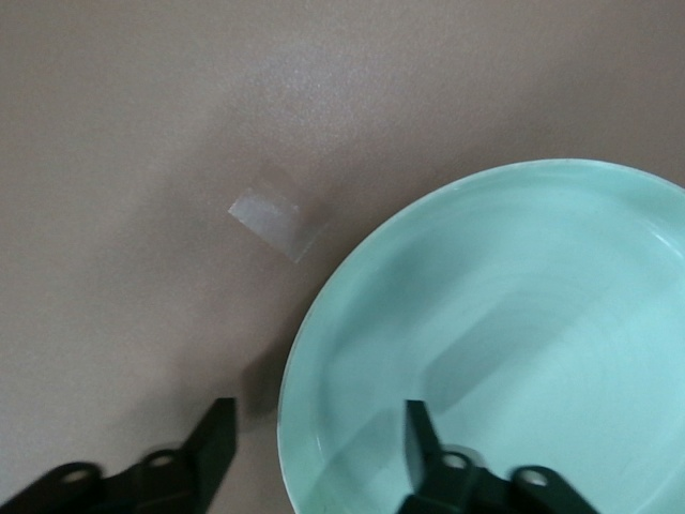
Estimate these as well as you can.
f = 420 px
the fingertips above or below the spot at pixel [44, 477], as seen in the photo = above
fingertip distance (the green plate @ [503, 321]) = 3.2 inches
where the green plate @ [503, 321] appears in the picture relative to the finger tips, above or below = above
